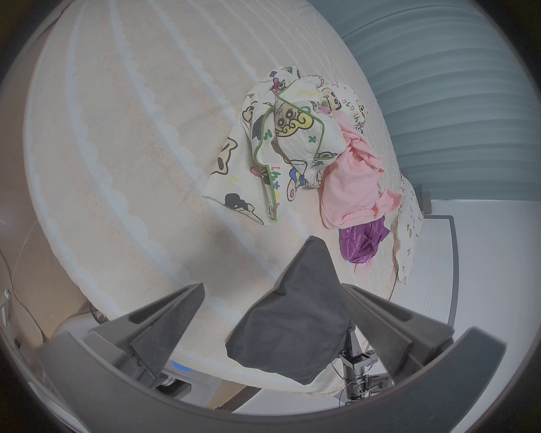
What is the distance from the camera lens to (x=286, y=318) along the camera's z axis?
0.563 ft

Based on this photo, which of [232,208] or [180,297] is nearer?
[180,297]

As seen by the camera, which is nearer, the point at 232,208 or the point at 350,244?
the point at 232,208

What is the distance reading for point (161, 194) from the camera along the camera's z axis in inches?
4.51

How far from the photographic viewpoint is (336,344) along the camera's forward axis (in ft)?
0.785

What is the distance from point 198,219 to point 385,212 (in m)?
0.363

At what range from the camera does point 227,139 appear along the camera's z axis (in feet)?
0.476

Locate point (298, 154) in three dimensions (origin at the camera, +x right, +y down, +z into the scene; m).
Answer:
(0.030, -0.065, 0.143)

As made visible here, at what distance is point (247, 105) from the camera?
15.1 centimetres

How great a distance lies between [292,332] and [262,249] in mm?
135

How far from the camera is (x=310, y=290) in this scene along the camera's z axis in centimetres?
19.5

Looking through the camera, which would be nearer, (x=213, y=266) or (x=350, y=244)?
(x=213, y=266)

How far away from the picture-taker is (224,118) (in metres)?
0.147

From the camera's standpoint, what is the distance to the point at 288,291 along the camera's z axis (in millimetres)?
172

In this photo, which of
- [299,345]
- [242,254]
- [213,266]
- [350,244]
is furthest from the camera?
[350,244]

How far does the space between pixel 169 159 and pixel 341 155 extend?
0.218 metres

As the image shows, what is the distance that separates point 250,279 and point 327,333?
201mm

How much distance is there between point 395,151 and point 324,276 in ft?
5.103

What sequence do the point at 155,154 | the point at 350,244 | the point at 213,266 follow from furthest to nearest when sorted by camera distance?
the point at 350,244 → the point at 213,266 → the point at 155,154

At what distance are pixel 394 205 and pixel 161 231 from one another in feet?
1.377

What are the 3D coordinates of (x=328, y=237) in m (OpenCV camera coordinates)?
(0.113, 0.039, 0.263)

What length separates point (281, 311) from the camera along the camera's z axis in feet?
0.552

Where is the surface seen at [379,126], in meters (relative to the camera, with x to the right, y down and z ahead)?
(0.582, -0.474, 0.579)
